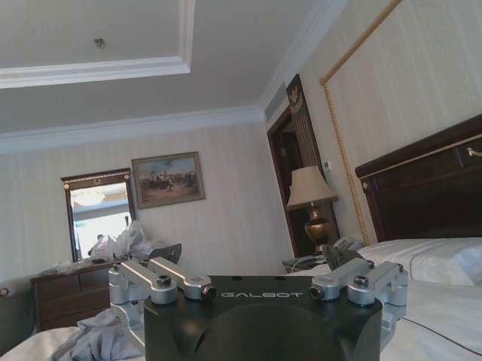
For the gilt-framed painting located at (167, 178), the width is 0.80 metres.
Of the two, the bed located at (443, 301) and the gilt-framed painting located at (167, 178), the one nearest the camera is the bed.
Measured in 3D, the distance from the bed located at (443, 301) to the gilt-framed painting located at (167, 178) is 3.21 metres.
